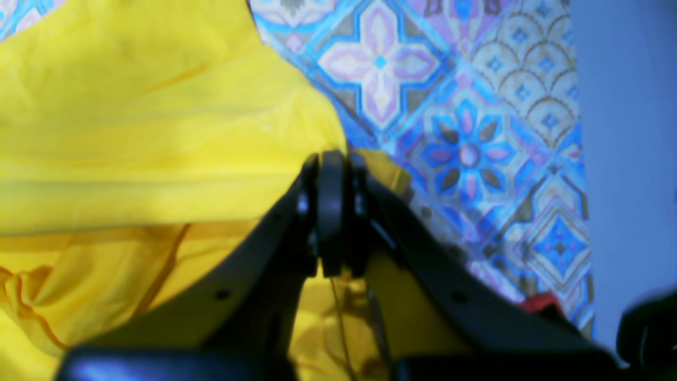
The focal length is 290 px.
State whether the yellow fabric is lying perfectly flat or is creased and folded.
Creased and folded
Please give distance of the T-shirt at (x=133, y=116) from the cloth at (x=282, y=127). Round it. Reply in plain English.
Between the T-shirt at (x=133, y=116) and the cloth at (x=282, y=127), the distance is 4 inches.
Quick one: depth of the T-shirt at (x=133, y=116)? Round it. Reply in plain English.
The T-shirt at (x=133, y=116) has a depth from the camera of 7 inches.
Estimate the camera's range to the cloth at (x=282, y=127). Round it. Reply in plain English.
The distance from the camera to the cloth at (x=282, y=127) is 7 inches.
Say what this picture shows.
A dark gripper reaches over a yellow piece of fabric lying on a blue patterned surface.
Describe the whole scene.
A piece of bright yellow fabric with folds and creases covers the left and middle of the view, with a dark, blurry gripper in front of it. Beneath it is a surface with blue, white and purple tile-like floral patterns, bordered by a plain blue-grey area on the right. A small red object and a dark shape are near the lower right.
